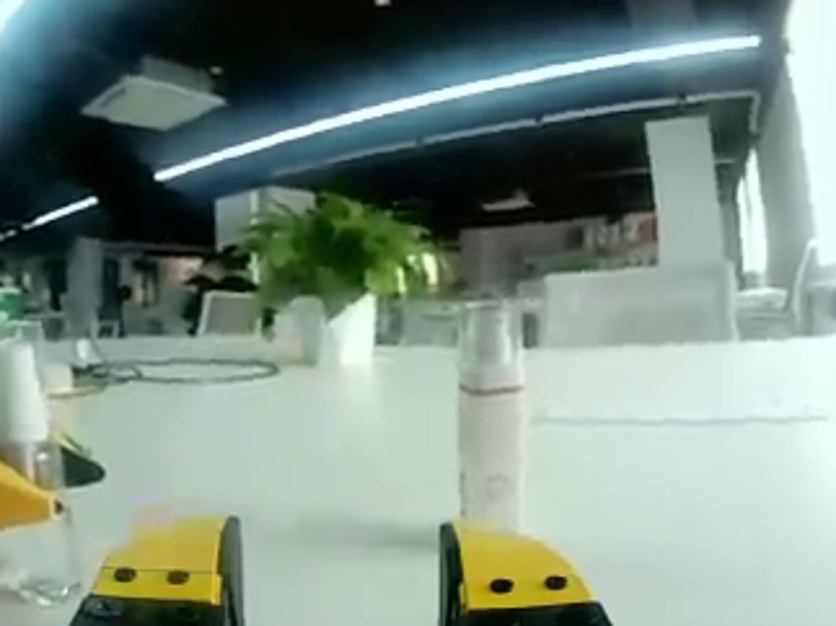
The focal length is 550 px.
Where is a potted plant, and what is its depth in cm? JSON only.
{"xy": [332, 257], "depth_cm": 92.7}
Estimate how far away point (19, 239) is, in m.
5.095
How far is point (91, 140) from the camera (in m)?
4.398
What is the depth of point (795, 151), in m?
2.991
